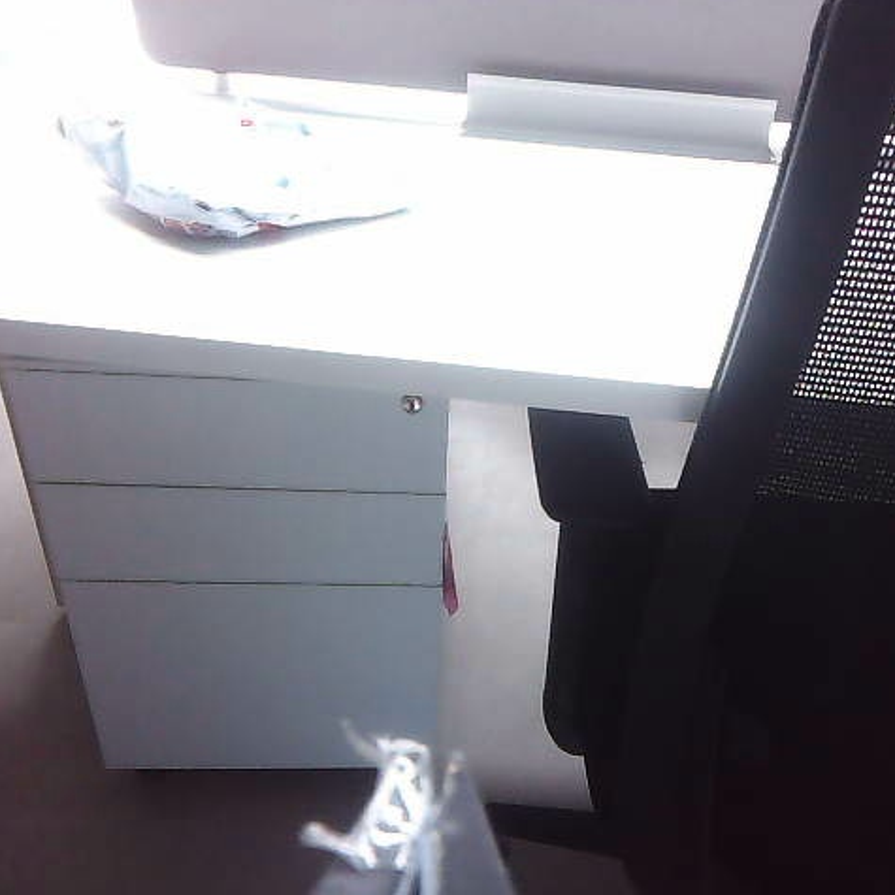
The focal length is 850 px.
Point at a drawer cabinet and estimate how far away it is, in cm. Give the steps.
Position in the image: (232, 556)
Endpoints: (50, 563), (440, 572)
Size in pixels = √((440 − 50)² + (572 − 563)²) = 390 px
Actual size ≈ 39.9 cm
Depth = focal length × actual size / size in pixels = 850 × 39.9 / 390 = 87.0 cm
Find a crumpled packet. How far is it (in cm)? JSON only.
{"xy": [225, 170], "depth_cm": 66.4}
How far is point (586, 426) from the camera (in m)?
0.671
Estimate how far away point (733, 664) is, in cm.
54.7
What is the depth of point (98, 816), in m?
1.006
